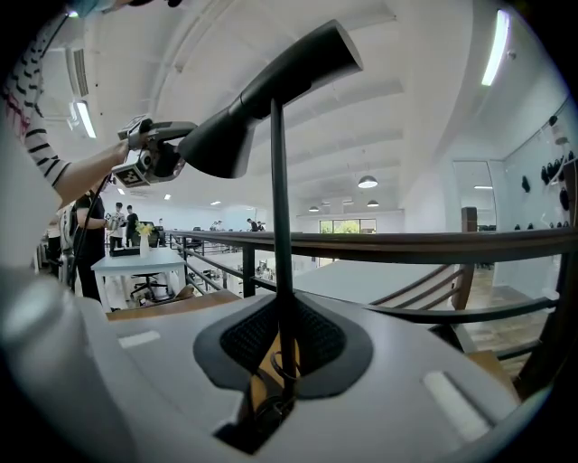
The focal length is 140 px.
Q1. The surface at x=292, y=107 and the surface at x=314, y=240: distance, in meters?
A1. About 3.594m.

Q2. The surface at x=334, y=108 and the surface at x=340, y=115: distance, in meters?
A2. About 0.253m.

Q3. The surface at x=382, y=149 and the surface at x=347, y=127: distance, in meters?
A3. About 1.413m.

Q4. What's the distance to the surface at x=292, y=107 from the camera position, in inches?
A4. About 102.1in.

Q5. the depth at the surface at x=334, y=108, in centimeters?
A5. About 247.8cm.

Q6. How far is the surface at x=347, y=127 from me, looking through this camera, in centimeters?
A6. About 296.7cm.

